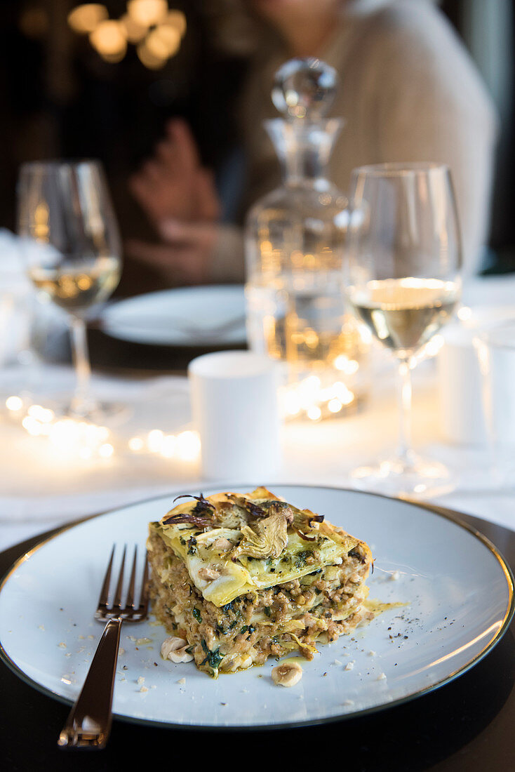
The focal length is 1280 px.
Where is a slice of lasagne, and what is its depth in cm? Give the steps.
Location: (254, 579)
Edge pixels: (152, 570), (367, 588)
Size in pixels = √((367 - 152)² + (588 - 570)²) = 216 px
Physical size ≈ 11.2 cm
Distance = focal length · physical size / size in pixels = 1280 · 11.2 / 216 = 66.4 cm
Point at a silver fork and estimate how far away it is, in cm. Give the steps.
Location: (104, 662)
Edge pixels: (80, 747), (136, 548)
Size in pixels = √((136 - 80)² + (747 - 548)²) = 207 px
Physical size ≈ 9.7 cm
Distance = focal length · physical size / size in pixels = 1280 · 9.7 / 207 = 60.0 cm
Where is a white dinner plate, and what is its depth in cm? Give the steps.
Location: (181, 316)
Edge pixels: (100, 319), (244, 314)
Size in pixels = √((244 - 100)² + (319 - 314)²) = 144 px
Physical size ≈ 12.9 cm
Distance = focal length · physical size / size in pixels = 1280 · 12.9 / 144 = 114.7 cm
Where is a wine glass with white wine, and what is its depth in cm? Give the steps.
Location: (405, 293)
Edge pixels: (402, 165), (405, 494)
Size in pixels = √((405 - 402)² + (494 - 165)²) = 329 px
Physical size ≈ 22.1 cm
Distance = focal length · physical size / size in pixels = 1280 · 22.1 / 329 = 86.0 cm
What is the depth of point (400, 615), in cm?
68.3
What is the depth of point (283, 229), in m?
1.03
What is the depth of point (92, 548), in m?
0.74
